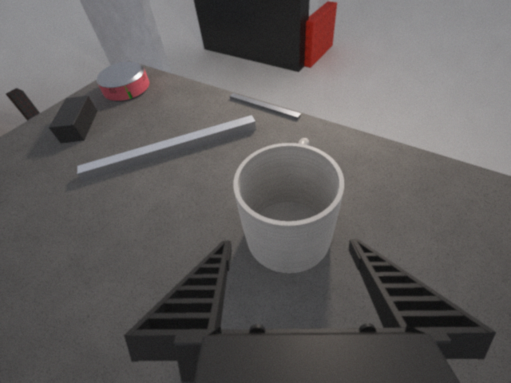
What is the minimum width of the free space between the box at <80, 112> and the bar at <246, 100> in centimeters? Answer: approximately 23.3 cm
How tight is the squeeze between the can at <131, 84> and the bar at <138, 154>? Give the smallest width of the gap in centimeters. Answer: approximately 15.9 cm
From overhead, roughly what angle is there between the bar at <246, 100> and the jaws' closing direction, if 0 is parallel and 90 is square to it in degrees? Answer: approximately 34°
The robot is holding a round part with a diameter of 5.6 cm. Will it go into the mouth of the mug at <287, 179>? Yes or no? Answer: yes
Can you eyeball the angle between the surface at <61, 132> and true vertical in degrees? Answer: approximately 0°
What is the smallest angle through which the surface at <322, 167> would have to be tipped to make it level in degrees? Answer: approximately 90°
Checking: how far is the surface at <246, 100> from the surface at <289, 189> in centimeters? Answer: approximately 22.0 cm
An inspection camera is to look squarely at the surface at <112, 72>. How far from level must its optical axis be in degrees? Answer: approximately 90°
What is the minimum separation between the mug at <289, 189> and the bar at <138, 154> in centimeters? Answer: approximately 12.2 cm
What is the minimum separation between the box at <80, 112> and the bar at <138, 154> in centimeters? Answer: approximately 7.8 cm
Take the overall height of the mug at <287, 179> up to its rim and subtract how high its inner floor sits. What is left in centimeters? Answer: approximately 8.7 cm
